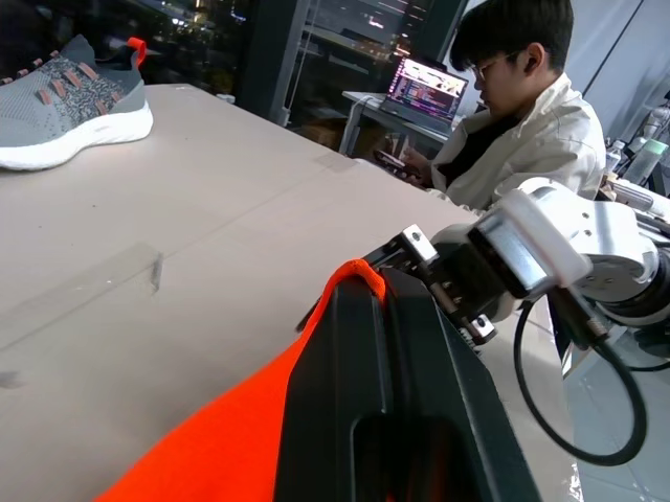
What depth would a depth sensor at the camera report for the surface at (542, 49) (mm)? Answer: About 856 mm
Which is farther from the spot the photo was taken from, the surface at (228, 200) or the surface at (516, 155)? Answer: The surface at (516, 155)
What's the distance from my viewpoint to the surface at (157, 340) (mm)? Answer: About 285 mm
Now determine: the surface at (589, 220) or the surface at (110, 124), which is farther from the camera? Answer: The surface at (110, 124)
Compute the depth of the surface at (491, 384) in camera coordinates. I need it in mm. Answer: About 63 mm
